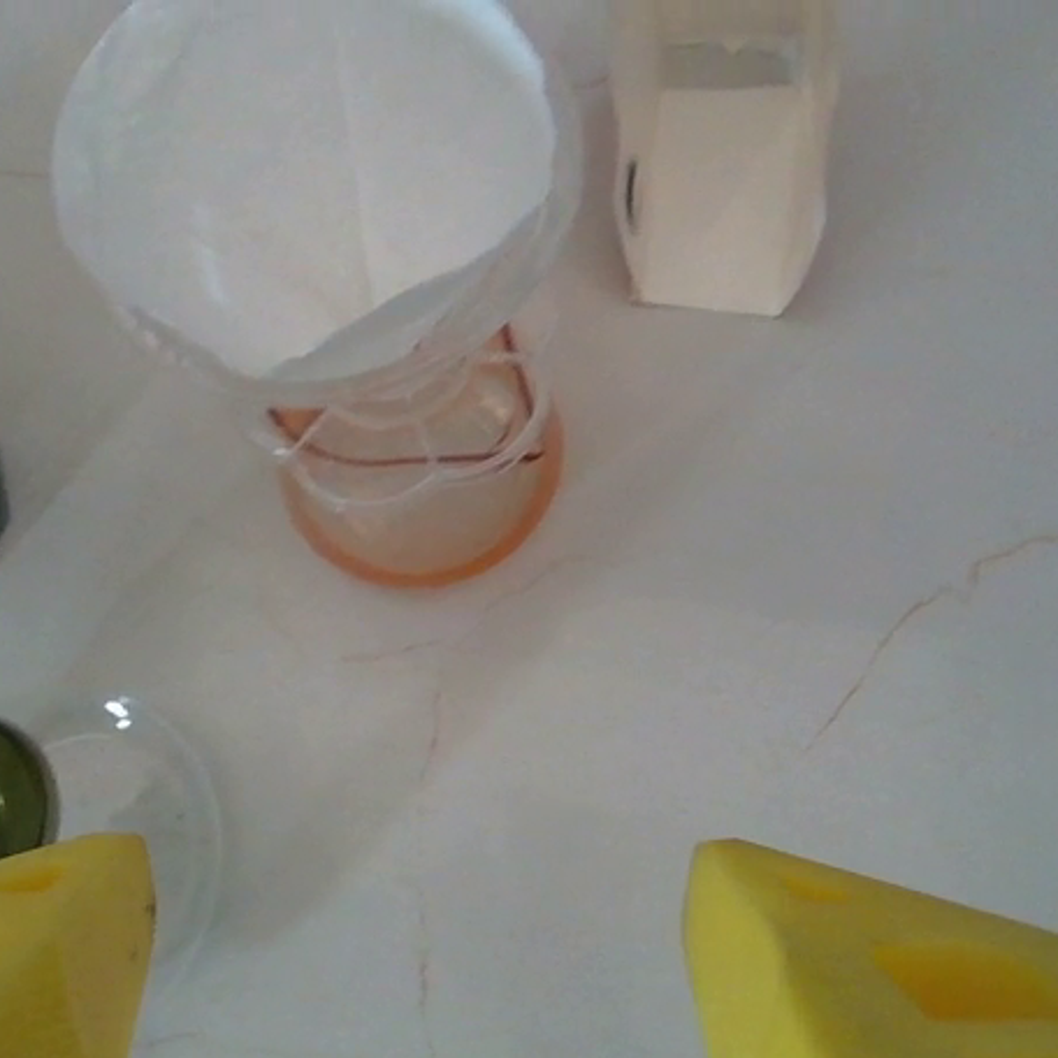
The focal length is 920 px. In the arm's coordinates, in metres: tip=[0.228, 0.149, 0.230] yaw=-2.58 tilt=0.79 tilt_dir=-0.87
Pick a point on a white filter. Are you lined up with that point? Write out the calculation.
White filter: pixel (288, 179)
Going straight down, the gripper lands at: (506, 865)
Offset right in the image ≈ -0.042 m
Offset up in the image ≈ 0.158 m
Image right, in the arm's axes = (cos(yaw), sin(yaw)) = (cos(-2.58), sin(-2.58)) = (-0.846, -0.533)
Image up, in the arm's axes = (-sin(yaw), cos(yaw)) = (0.533, -0.846)
Move = offset right × image right + offset up × image up = -0.042 × (-0.846, -0.533) + 0.158 × (0.533, -0.846) = (0.120, -0.111) m
New position = tip + move = (0.228, 0.149) + (0.120, -0.111) = (0.348, 0.038) m
Length of the move = √(0.120² + (-0.111)²) = 0.163 m
Lined up (within 0.02 m)? 0.163 ≥ 0.02, so no
